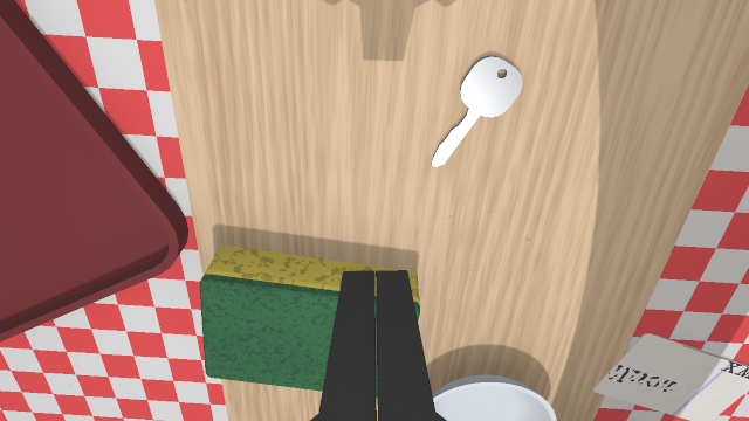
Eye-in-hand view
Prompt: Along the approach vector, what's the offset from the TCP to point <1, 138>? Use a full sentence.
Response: Measured along the approach axis, the fingertips are short of point <1, 138> by 11.2 centimeters.

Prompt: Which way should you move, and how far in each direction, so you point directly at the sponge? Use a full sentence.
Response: The horizontal and vertical correction to target the sponge is 4.9 centimeters to the left and 7.6 centimeters down.

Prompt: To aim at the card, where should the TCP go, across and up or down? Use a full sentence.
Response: You point straight at the card after moving 18.3 centimeters to the right and 14.7 centimeters down.

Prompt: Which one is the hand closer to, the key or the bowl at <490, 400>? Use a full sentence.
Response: Of the key and the bowl, the one closer to the gripper's fingertips is the key.

